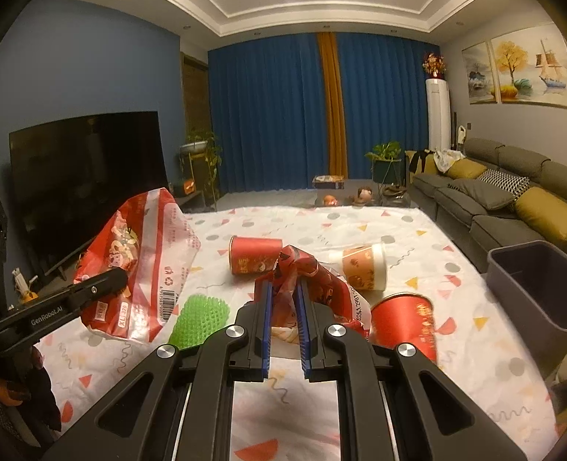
Query: Let me know the depth of pixel (329, 294). Use centimeters.
Result: I'd say 12 centimetres.
Query: In this picture, how far from the camera is pixel (222, 138)? Use centimeters.
Result: Around 313 centimetres.
Query: Pixel (310, 99) vs pixel (381, 295), which is nearer the lens?
Result: pixel (381, 295)
Query: At what distance from the camera does pixel (248, 95) appear? Use centimeters.
Result: I'd estimate 283 centimetres.
Query: the camera and pixel (324, 94) less than 400 centimetres apart?
Result: yes
Query: Need depth of pixel (431, 84) from the camera. Use centimeters.
Result: Roughly 214 centimetres from the viewpoint.
Query: Distance of pixel (222, 138) relative to pixel (381, 295)? Use centimeters.
Result: I'd say 337 centimetres.
Query: how far is pixel (324, 94) from pixel (431, 84) in real life
Use centimeters.
Result: I get 158 centimetres.
